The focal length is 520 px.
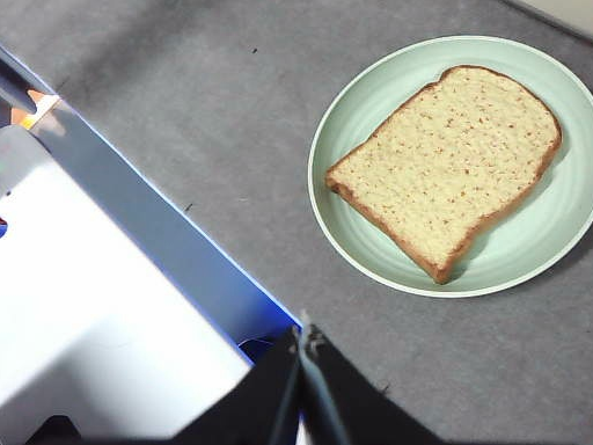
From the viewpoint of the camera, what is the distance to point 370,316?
0.363 metres

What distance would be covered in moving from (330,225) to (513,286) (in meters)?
0.129

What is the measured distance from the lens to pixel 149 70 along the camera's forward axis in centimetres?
51.4

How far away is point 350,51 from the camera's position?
44.7cm

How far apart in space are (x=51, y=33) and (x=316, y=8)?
0.302 m

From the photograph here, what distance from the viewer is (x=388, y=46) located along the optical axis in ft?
1.435

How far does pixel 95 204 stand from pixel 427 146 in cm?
29.3

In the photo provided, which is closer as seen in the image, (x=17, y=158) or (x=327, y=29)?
(x=327, y=29)

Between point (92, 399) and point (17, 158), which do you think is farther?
point (17, 158)

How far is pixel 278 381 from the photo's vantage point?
9.7cm

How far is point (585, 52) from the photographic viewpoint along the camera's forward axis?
15.09 inches

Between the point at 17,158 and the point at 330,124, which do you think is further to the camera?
the point at 17,158

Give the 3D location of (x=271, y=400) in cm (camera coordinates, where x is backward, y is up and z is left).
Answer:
(-9.1, -3.1, 0.4)

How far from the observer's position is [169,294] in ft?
1.361

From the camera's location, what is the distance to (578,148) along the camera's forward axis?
1.149ft

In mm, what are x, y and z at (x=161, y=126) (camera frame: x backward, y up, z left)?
(-483, 87, 123)

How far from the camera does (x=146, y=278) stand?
427mm

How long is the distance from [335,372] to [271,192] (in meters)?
0.326

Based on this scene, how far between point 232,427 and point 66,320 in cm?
39.8

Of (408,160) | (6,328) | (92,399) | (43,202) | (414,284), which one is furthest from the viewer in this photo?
(43,202)

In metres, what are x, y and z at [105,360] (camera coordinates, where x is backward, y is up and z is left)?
(-0.409, -0.108, 0.149)

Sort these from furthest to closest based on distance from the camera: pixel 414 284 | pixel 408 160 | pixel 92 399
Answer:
pixel 92 399, pixel 408 160, pixel 414 284

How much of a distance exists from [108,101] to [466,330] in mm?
390
